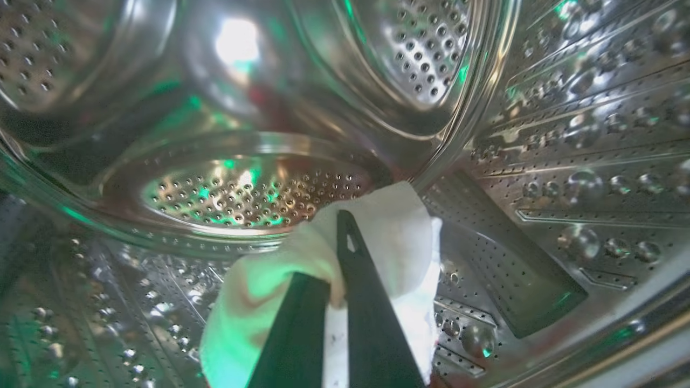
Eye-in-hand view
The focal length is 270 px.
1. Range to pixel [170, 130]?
Looks like 0.250 meters.
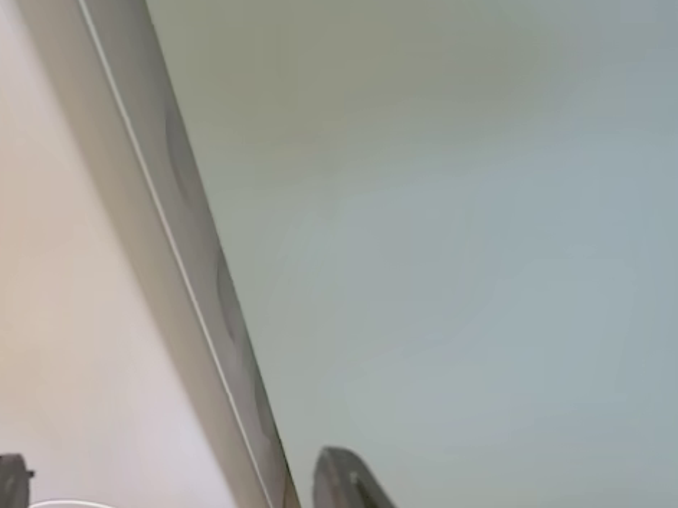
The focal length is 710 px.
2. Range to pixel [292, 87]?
Looks like 0.236 meters.
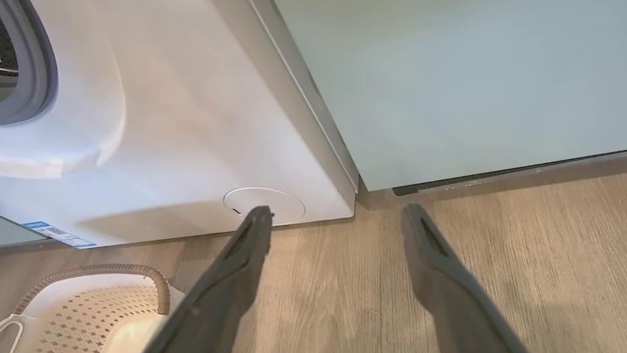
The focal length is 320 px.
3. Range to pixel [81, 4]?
Looks like 0.222 meters.
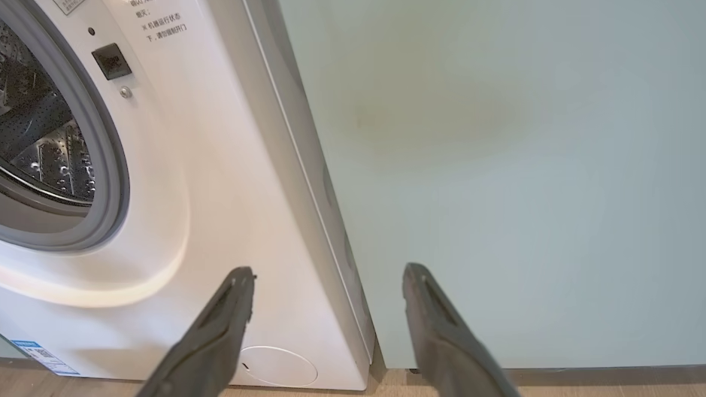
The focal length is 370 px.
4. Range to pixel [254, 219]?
Looks like 0.302 meters.
